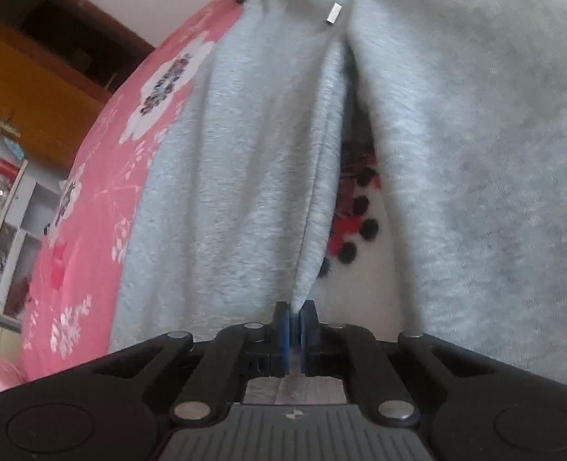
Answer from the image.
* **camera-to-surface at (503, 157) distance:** 10.5 cm.
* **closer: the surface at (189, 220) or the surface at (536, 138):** The surface at (536, 138).
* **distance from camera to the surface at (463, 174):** 11.5 cm.
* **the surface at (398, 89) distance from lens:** 14.2 cm.
